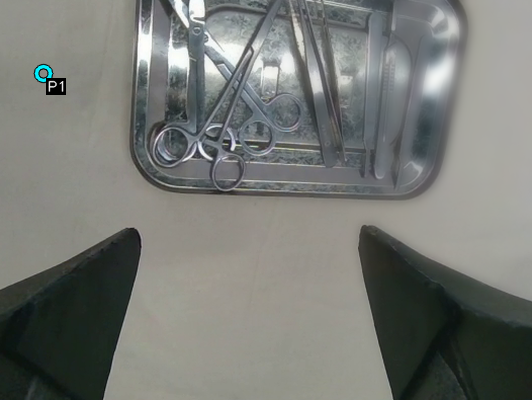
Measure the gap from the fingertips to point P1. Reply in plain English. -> From the fingertips, the distance to point P1 comes to 18.5 cm.
